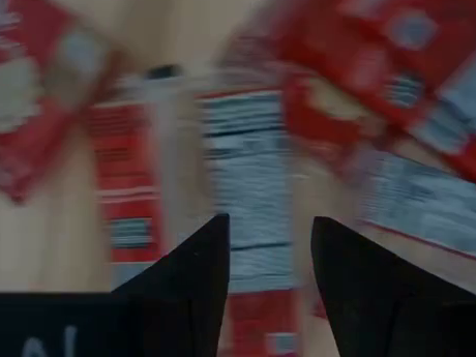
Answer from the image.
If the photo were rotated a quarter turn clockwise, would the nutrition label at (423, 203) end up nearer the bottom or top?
bottom
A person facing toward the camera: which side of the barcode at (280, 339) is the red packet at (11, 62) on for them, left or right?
right
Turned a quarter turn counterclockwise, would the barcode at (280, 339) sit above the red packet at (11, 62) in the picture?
yes
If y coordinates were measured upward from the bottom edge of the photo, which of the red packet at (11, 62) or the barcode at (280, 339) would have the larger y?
the red packet
